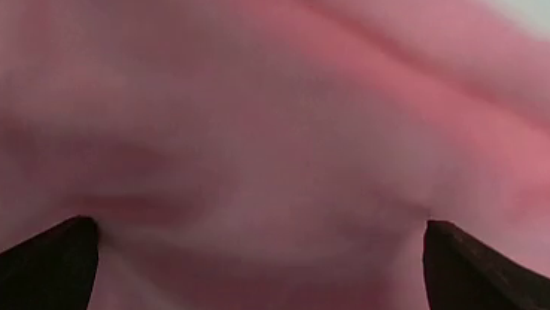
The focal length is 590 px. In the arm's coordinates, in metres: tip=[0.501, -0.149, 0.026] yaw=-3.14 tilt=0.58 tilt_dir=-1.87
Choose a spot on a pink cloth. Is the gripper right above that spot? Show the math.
Pink cloth: at (82, 23)
Spot straight below the gripper: (252, 219)
Error right in the image ≈ -0.039 m
Error up in the image ≈ 0.052 m
Image right, in the arm's axes = (cos(yaw), sin(yaw)) = (cos(-3.14), sin(-3.14)) = (-1.000, -0.002)
Image up, in the arm's axes = (-sin(yaw), cos(yaw)) = (0.002, -1.000)
Move = error right · image right + error up · image up = -0.039 · (-1.000, -0.002) + 0.052 · (0.002, -1.000) = (0.039, -0.052) m
New position = tip + move = (0.501, -0.149) + (0.039, -0.052) = (0.540, -0.201) m
Length of the move = √(0.039² + (-0.052)²) = 0.065 m
Lined up (within 0.02 m)? 0.065 ≥ 0.02, so no
